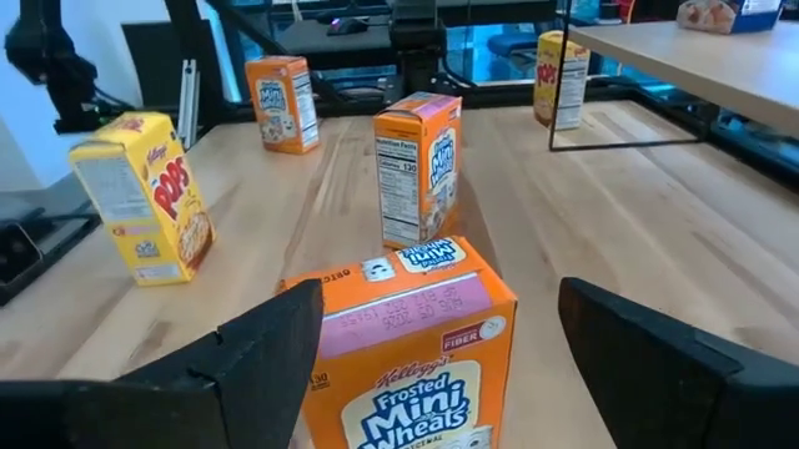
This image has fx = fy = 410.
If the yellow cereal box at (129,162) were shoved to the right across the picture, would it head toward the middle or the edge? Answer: the middle
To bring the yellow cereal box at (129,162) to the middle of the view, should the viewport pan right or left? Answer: left
